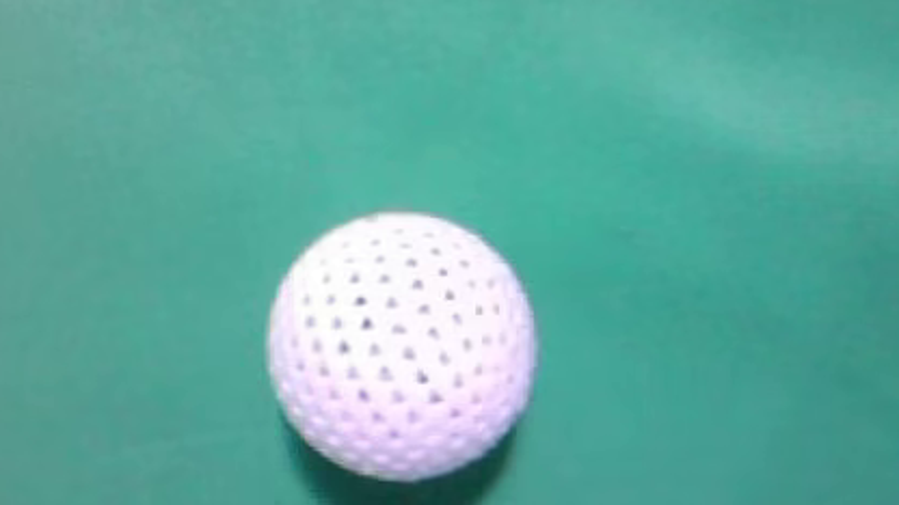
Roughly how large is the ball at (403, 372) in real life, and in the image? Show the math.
Physical span ≈ 3.8 cm
Edge pixels: (403, 212), (403, 480)
Apparent span = 480 − 212 = 268 px
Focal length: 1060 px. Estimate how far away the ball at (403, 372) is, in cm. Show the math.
Distance from the camera = focal length × physical span / apparent span = 1060 × 3.8 / 268 = 15.0 cm
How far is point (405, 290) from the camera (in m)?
0.141
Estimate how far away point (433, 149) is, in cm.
17.6
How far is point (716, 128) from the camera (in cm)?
17.6
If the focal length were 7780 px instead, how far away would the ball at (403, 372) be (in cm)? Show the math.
Distance from the camera = focal length × physical span / apparent span = 7780 × 3.8 / 268 = 110.3 cm
